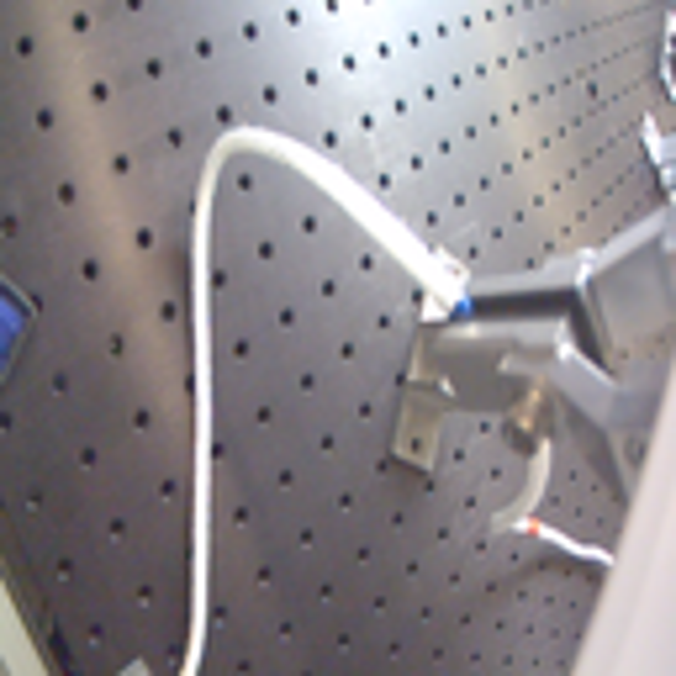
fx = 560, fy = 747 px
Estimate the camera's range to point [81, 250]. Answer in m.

0.199 metres

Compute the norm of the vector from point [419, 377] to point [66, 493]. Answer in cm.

17.2 centimetres

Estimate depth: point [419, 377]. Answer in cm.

28.0 centimetres

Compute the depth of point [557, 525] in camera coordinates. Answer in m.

0.368 metres

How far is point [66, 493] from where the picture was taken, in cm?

19.4 centimetres

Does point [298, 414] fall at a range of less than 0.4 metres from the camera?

Yes

